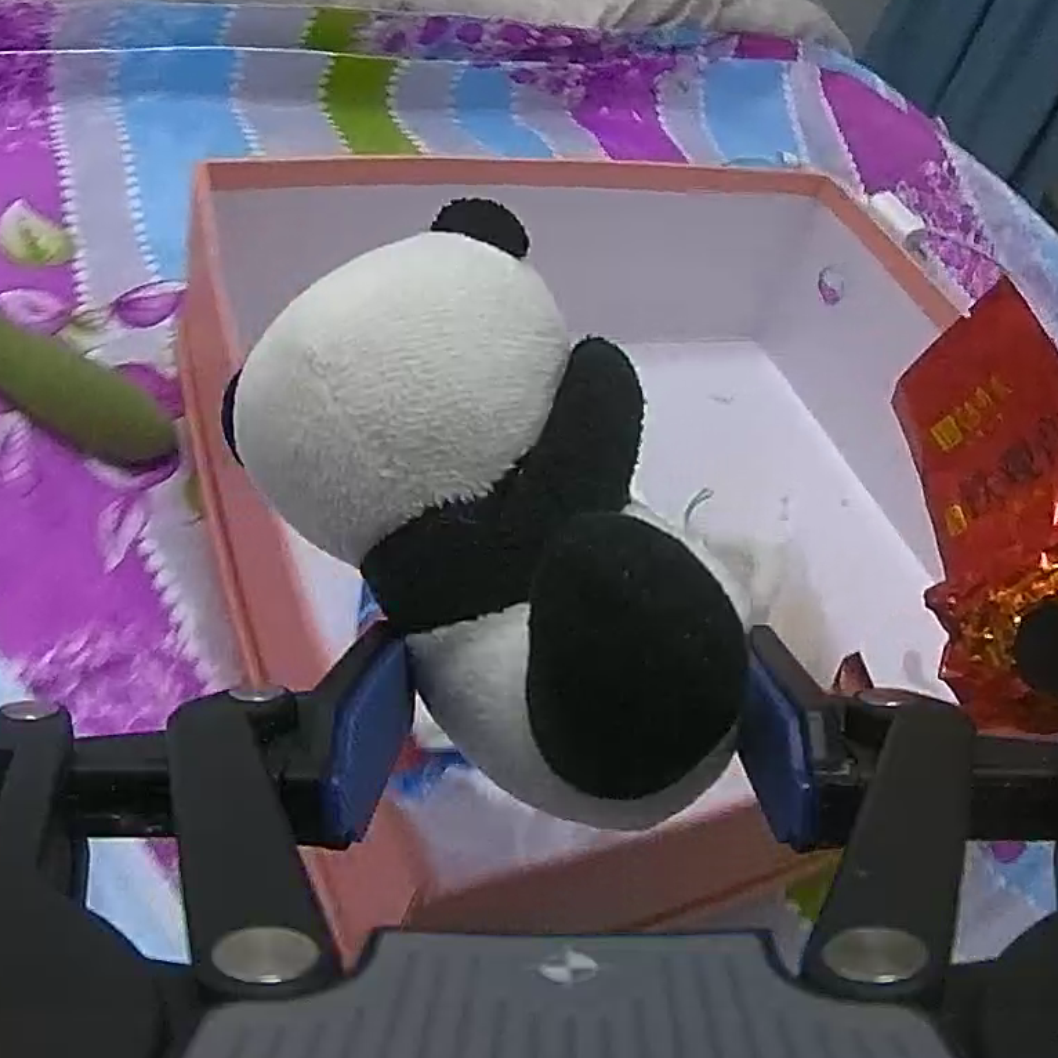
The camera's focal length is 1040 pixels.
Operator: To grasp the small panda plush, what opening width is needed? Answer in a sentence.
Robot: I'd estimate 4.6 centimeters.
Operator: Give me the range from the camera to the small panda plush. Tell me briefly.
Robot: About 14.3 centimeters.
